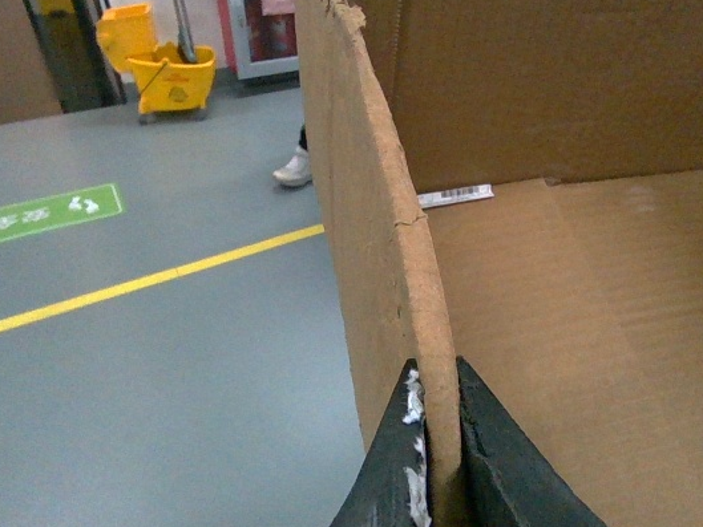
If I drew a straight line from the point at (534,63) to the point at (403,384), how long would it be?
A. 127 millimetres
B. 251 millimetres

B.

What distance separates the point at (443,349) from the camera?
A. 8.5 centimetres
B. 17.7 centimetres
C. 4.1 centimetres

A.

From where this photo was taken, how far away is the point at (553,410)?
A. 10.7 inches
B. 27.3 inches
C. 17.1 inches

A.

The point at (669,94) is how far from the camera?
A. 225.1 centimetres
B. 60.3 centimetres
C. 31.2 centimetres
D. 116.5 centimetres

C.

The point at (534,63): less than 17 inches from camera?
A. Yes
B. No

A.

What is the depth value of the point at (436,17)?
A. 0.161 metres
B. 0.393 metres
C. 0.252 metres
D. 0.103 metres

C.

